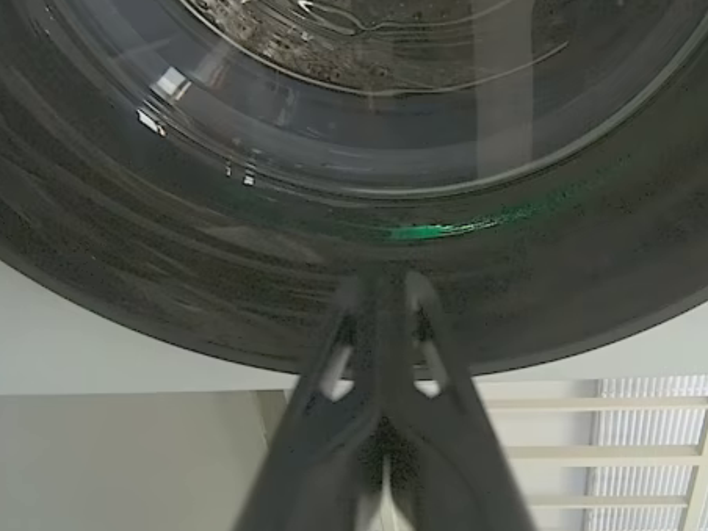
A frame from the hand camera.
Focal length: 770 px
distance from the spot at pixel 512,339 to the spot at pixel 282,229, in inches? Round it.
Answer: It comes to 5in.
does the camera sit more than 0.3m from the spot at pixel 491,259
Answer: yes
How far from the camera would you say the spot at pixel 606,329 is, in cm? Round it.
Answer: Around 37cm.
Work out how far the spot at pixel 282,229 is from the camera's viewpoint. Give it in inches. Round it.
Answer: Maybe 16in.
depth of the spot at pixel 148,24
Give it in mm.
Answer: Roughly 363mm.
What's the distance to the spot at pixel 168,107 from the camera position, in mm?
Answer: I'd estimate 380mm.
